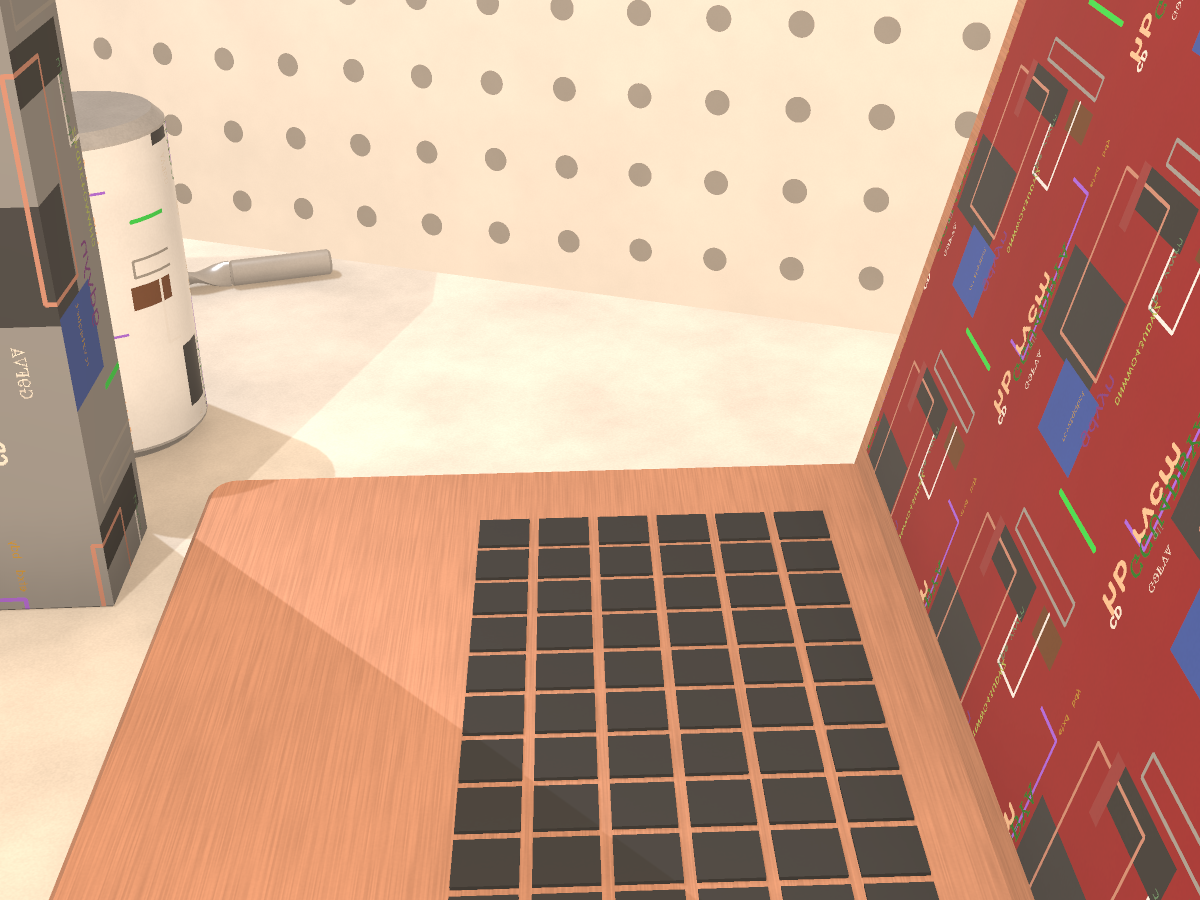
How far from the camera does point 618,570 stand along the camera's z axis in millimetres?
485

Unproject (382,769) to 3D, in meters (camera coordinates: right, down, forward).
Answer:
(-0.055, 0.081, 0.404)

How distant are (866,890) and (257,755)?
158 millimetres

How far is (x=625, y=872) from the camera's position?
0.368 meters

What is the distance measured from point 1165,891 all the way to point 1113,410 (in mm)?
110

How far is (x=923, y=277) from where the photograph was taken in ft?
1.682

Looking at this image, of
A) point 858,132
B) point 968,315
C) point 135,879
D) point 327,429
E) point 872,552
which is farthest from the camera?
point 858,132

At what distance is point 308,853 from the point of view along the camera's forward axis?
0.377 metres

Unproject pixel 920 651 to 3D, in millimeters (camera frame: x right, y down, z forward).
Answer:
(90, 57, 446)

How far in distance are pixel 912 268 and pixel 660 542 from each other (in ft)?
1.619

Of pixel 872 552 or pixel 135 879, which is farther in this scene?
pixel 872 552

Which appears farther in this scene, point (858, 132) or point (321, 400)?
point (858, 132)

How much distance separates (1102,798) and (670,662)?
14.5cm

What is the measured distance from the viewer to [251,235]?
1.118m

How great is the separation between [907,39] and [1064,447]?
0.560 meters

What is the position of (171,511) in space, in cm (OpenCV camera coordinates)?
(-14.8, 2.1, 54.9)

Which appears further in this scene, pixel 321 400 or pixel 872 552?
pixel 321 400

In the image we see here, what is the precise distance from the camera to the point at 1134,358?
1.152 feet

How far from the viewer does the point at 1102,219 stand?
383 mm

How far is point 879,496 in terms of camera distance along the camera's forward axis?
513 mm

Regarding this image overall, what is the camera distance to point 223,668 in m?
0.445

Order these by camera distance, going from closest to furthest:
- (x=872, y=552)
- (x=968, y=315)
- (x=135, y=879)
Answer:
1. (x=135, y=879)
2. (x=968, y=315)
3. (x=872, y=552)

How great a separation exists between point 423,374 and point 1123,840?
1.278 feet
